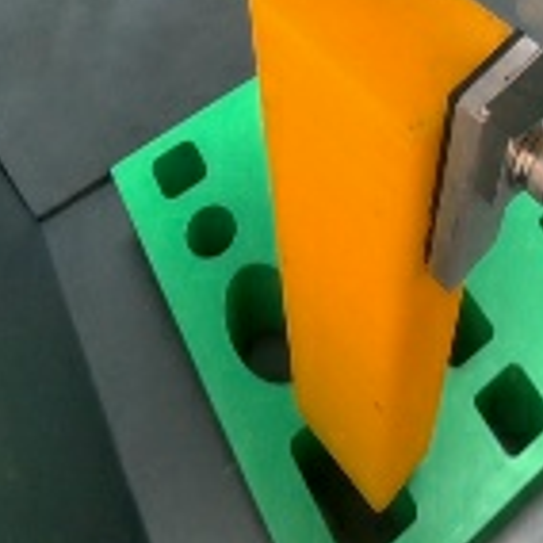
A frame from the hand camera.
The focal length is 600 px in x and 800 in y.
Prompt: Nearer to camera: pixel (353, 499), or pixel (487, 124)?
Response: Pixel (487, 124)

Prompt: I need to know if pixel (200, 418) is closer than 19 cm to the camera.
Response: No

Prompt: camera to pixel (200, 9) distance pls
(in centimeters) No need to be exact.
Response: 41 cm

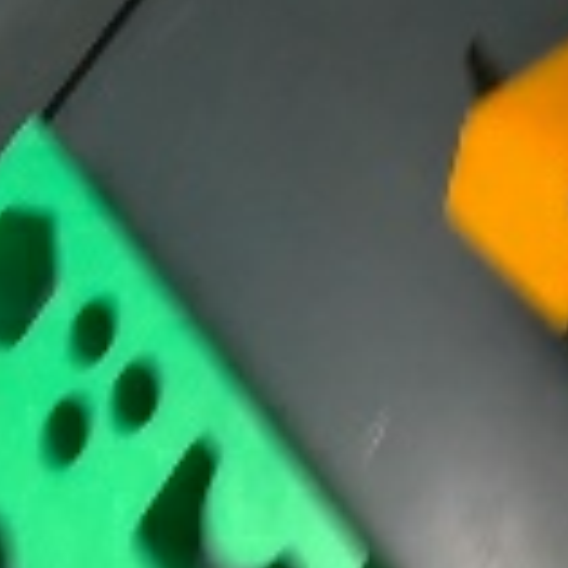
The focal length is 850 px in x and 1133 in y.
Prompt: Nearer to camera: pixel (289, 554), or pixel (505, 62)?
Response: Pixel (289, 554)

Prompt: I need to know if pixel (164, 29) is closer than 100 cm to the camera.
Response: Yes

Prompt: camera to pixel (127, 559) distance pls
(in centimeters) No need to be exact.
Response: 33 cm

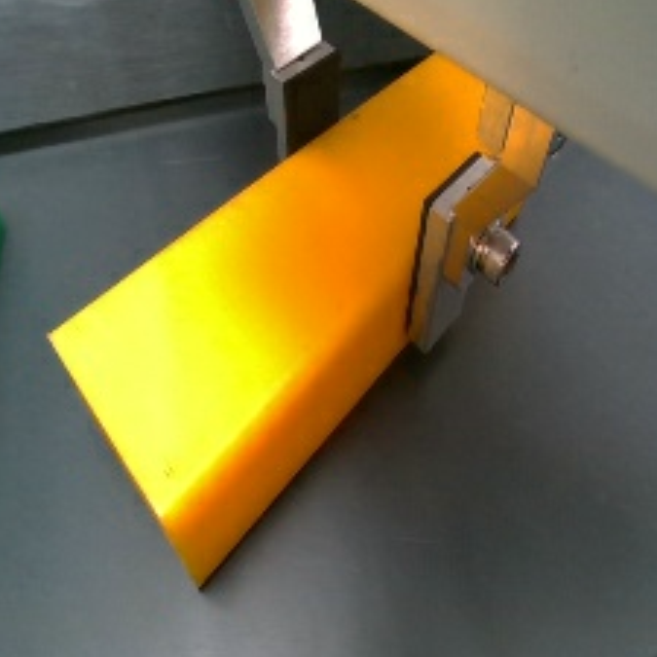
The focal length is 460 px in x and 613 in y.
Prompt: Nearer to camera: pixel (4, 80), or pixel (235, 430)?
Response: Pixel (235, 430)

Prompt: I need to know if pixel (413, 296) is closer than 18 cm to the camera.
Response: Yes

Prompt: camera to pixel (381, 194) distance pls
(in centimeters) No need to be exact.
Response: 13 cm

